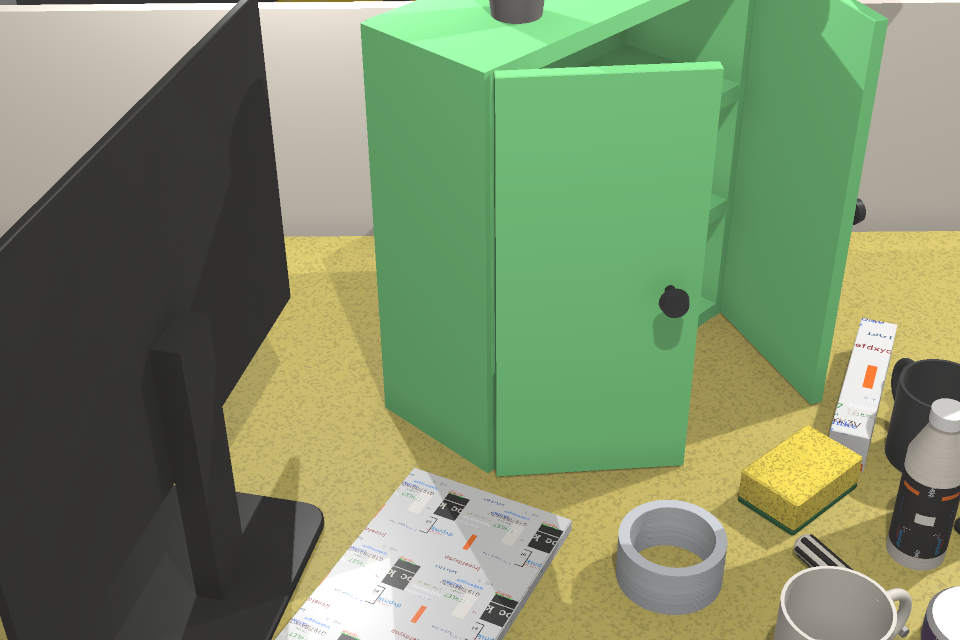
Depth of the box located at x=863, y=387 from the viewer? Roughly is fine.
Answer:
1.4 m
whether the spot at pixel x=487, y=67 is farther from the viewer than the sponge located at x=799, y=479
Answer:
no
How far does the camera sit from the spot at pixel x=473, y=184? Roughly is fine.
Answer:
1.1 m
